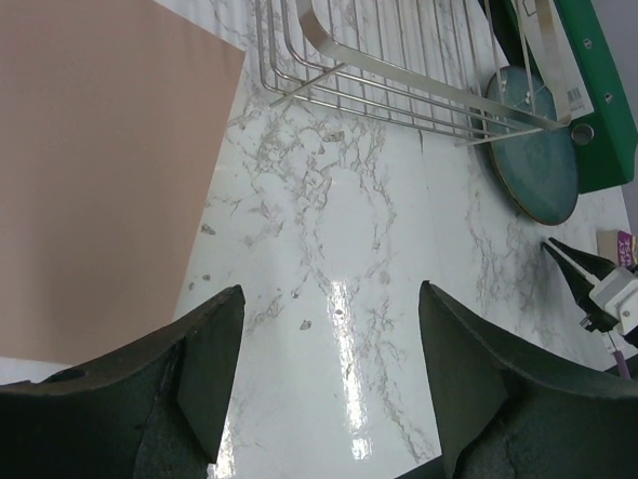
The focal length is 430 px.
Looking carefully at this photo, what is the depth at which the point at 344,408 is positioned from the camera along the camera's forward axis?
1.106 feet

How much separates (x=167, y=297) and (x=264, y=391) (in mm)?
97

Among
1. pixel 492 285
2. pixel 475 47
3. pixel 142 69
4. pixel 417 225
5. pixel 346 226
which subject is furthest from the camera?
pixel 475 47

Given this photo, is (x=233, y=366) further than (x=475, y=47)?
No

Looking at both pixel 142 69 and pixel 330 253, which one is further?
pixel 330 253

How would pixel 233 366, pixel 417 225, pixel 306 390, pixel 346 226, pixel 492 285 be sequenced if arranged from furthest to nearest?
1. pixel 492 285
2. pixel 417 225
3. pixel 346 226
4. pixel 306 390
5. pixel 233 366

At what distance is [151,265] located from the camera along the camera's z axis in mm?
269

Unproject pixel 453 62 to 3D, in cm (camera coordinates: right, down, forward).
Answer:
(16.3, -21.5, 50.7)

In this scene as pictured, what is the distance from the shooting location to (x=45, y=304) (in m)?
0.238

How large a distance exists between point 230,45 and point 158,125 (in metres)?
0.085

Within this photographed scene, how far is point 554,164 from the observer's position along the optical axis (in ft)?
1.876

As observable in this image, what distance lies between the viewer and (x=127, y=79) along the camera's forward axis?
26.9cm

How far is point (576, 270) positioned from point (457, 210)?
0.165 metres

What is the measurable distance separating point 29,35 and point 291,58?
193 millimetres

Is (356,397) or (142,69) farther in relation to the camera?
(356,397)

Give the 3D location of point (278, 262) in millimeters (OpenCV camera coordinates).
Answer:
(-31, 17, 328)

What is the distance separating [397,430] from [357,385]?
6.0 cm

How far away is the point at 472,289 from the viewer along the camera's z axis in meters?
0.450

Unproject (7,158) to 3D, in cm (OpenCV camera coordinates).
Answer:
(-16.9, -4.4, 23.4)

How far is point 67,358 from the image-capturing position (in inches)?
9.50

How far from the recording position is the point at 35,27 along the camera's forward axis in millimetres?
245

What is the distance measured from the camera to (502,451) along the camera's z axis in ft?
0.237

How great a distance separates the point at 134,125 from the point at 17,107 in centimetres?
6.0
